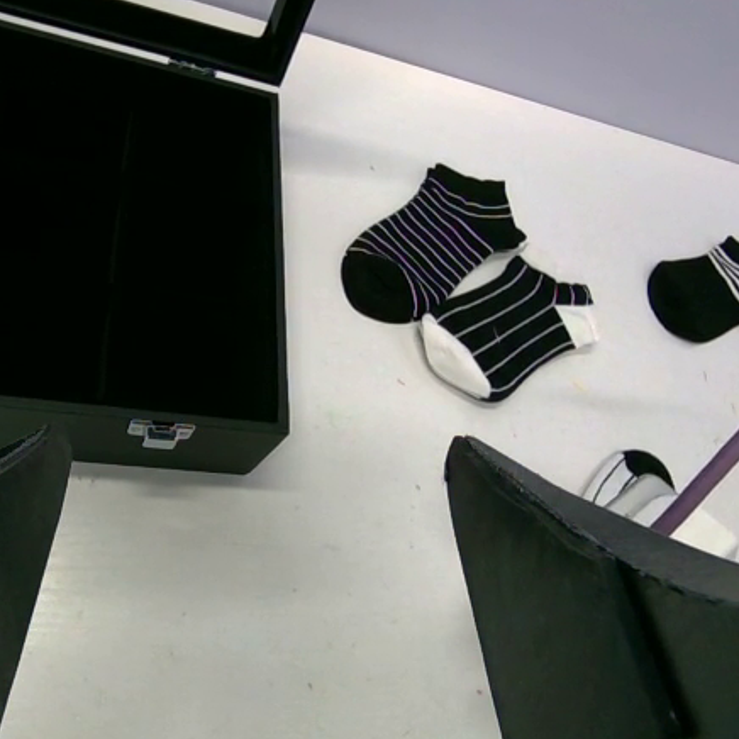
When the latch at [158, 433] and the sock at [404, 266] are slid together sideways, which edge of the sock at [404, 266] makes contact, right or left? left
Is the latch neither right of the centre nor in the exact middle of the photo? yes
